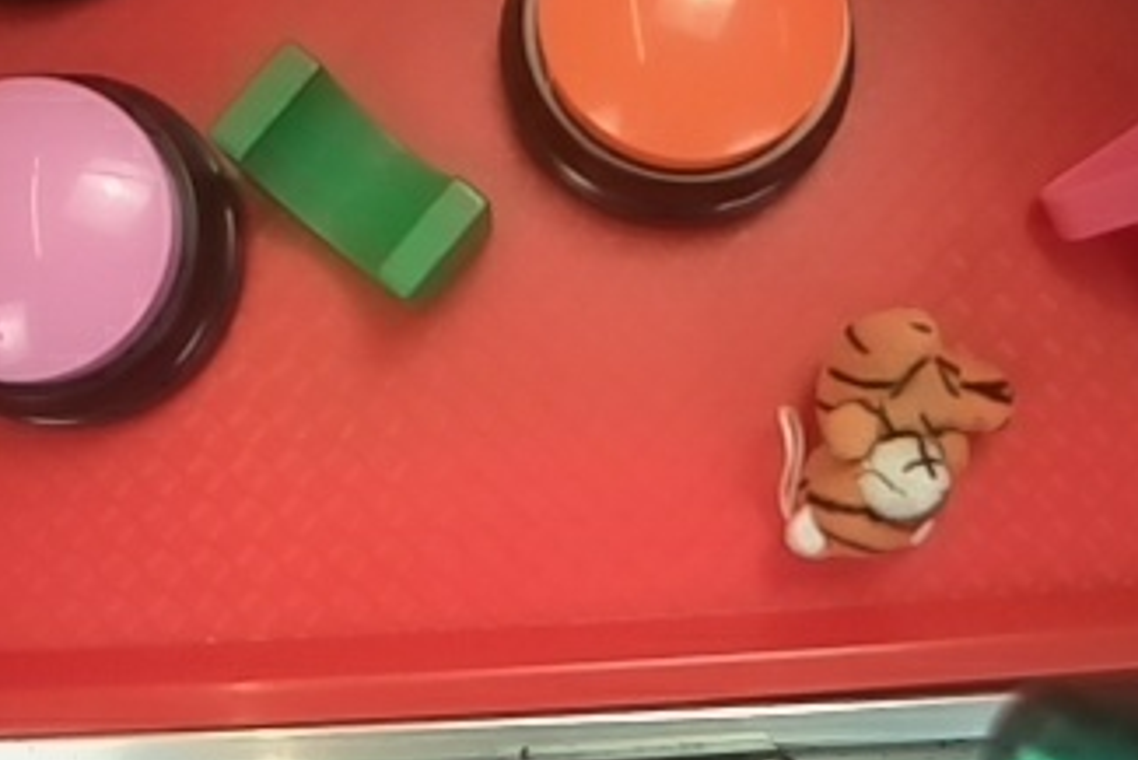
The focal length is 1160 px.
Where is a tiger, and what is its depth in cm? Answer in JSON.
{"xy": [901, 436], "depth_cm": 26.2}
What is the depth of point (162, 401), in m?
0.29
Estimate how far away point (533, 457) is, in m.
0.29
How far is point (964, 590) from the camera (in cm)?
29.1
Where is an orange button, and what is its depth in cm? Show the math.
Location: (688, 19)
Edges: (523, 17), (849, 17)
Span in the image = 849 - 523 = 326 px
True span ≈ 7.4 cm
Distance from the camera = focal length × true span / span in the image = 1160 × 7.4 / 326 = 26.3 cm
